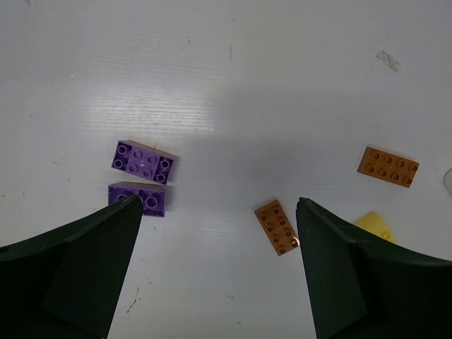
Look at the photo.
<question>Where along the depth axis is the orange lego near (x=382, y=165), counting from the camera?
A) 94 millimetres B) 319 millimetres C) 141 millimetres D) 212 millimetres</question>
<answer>B)</answer>
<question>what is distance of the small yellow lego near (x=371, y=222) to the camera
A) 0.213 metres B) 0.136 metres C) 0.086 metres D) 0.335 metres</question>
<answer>D)</answer>
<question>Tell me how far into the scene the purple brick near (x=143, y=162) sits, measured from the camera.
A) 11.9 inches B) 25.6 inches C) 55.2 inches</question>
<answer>A)</answer>
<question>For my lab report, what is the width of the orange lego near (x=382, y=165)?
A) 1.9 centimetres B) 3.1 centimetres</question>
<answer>B)</answer>
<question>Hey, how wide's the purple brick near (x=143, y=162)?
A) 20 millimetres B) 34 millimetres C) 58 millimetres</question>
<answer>B)</answer>
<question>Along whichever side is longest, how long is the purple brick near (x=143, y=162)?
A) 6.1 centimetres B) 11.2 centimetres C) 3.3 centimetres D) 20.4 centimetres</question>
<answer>A)</answer>
